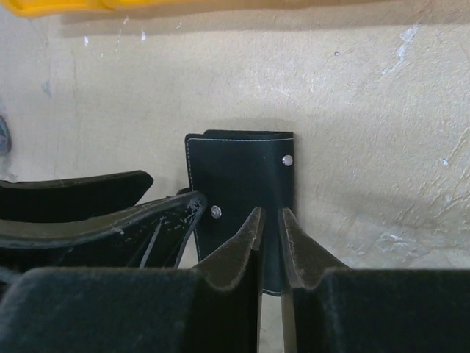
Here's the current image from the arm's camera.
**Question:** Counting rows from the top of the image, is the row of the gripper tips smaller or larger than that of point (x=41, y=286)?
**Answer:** smaller

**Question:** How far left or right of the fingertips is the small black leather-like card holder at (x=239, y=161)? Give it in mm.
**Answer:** 20 mm left

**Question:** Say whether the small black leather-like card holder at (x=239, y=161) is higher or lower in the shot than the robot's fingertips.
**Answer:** higher

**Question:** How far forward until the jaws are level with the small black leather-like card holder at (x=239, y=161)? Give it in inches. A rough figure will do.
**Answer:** 2 in

